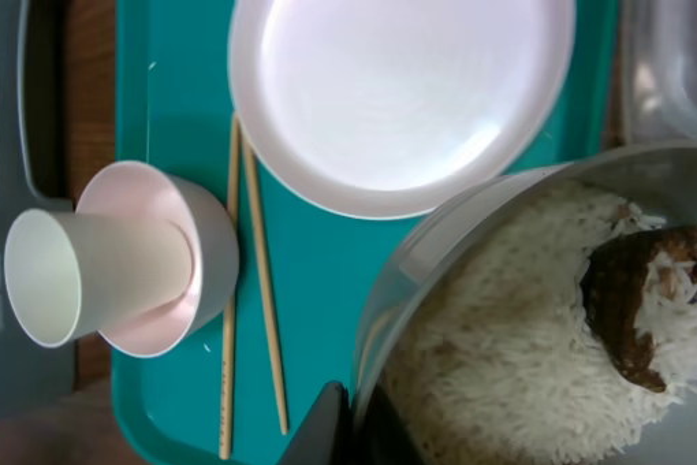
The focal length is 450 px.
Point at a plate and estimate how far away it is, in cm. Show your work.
Position in the image: (397, 93)
Edge pixels: (237, 109), (550, 109)
Span in pixels = 550 - 237 = 313 px
True span ~ 17.6 cm
Distance = focal length * true span / span in pixels = 450 * 17.6 / 313 = 25.3 cm
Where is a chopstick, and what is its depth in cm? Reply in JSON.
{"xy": [253, 189], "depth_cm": 28.8}
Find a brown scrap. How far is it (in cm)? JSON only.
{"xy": [611, 285], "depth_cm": 11.0}
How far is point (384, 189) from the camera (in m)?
0.256
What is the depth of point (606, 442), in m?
0.115
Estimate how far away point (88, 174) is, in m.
0.346
